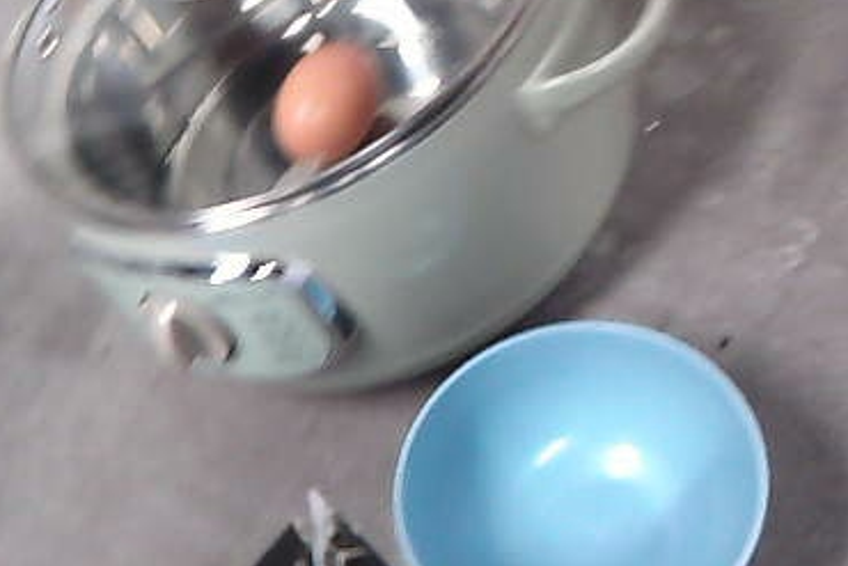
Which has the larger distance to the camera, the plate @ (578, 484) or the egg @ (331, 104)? the egg
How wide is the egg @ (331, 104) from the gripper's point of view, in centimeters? 4.4 cm
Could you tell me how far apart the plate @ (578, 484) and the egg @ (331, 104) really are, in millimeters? 188 mm
